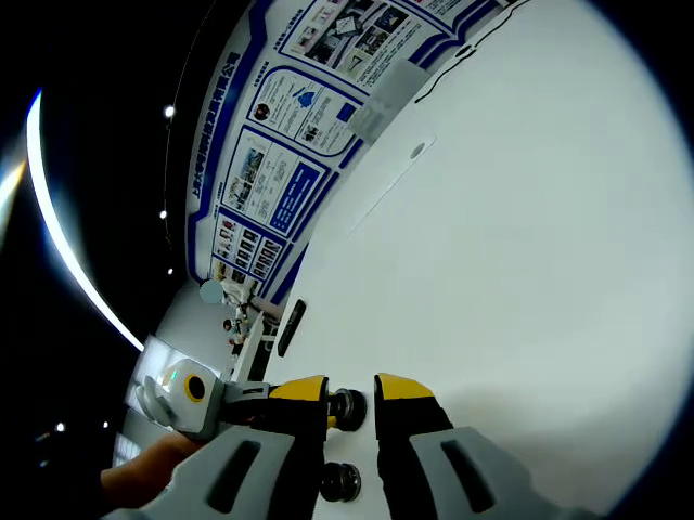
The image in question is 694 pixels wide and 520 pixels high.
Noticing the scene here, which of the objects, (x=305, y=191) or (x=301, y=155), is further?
(x=305, y=191)

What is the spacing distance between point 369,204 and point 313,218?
7.234 feet

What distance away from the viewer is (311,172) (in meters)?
2.186

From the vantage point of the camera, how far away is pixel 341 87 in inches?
59.64

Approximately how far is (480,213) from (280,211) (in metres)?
2.640

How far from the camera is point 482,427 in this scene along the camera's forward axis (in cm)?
8.8

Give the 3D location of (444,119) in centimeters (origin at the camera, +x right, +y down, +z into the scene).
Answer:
(17.2, -27.8, 33.7)

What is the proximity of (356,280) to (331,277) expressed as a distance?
135mm

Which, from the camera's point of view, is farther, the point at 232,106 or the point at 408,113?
the point at 232,106

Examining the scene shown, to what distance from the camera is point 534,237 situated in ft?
0.374

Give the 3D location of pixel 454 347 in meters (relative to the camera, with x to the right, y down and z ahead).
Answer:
(0.071, 0.054, 0.139)

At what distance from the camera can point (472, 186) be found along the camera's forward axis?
0.645ft

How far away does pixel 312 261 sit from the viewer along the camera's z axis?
2.501ft

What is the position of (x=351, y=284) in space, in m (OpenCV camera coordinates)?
(0.001, 0.025, 0.364)

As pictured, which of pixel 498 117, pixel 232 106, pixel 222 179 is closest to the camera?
pixel 498 117

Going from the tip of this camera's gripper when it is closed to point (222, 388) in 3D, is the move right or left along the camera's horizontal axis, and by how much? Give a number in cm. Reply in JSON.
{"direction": "left", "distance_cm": 14.6}

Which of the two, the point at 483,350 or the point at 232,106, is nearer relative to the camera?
the point at 483,350

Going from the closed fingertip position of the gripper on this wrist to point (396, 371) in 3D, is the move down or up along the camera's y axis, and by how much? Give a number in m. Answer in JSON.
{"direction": "down", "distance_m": 0.025}

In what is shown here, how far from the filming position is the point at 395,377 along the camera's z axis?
10.1 cm

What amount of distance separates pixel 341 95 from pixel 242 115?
99.7 cm

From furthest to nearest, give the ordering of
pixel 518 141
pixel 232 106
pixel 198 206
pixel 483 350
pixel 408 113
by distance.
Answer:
pixel 198 206, pixel 232 106, pixel 408 113, pixel 518 141, pixel 483 350

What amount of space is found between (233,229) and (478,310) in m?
3.192

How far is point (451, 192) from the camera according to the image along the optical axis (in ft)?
0.747

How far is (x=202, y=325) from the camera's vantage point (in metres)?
3.504

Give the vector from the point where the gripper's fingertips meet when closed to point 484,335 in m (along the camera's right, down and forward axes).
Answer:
(0.079, -0.020, -0.003)

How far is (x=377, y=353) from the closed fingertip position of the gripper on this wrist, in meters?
0.095

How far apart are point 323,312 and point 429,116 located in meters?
0.489
